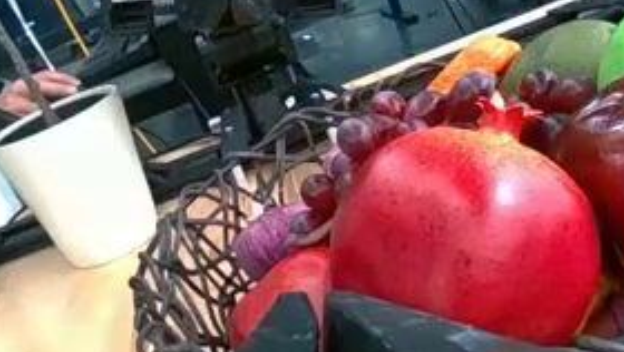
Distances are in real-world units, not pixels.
Tell me how far it is between point (589, 199) and point (130, 177).
roughly 49.8 cm

Which is farther out, point (593, 210) or point (21, 348)?
point (21, 348)

Can you tell how far point (23, 228) is from the camera?
roughly 77.8 cm

